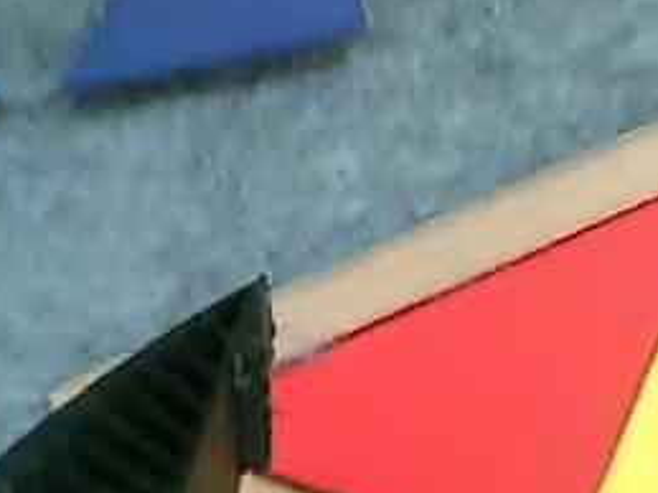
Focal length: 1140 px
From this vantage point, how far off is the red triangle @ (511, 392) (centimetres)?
18.4
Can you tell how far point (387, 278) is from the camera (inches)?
7.2
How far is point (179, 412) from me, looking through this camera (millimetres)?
109
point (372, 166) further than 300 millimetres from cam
No.
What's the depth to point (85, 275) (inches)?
7.5
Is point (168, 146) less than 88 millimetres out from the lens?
No.
